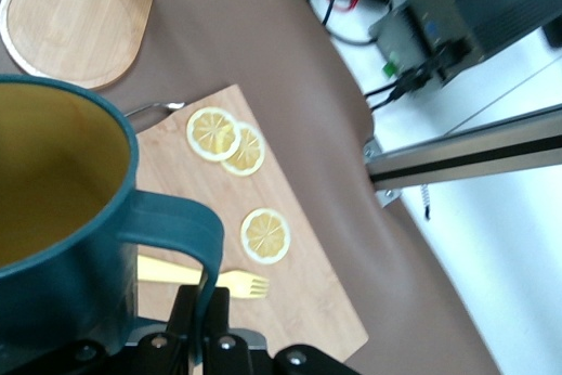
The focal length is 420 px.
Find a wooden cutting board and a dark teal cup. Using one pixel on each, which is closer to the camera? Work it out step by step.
Wooden cutting board: at (306, 309), depth ≈ 45.8 cm
Dark teal cup: at (15, 217), depth ≈ 16.3 cm
Compare the depths: 16.3 < 45.8
Closer to the camera: dark teal cup
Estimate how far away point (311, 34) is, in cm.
53.5
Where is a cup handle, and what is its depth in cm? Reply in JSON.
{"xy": [184, 225], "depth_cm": 11.5}
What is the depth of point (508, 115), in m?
0.654
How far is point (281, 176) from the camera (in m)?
0.473
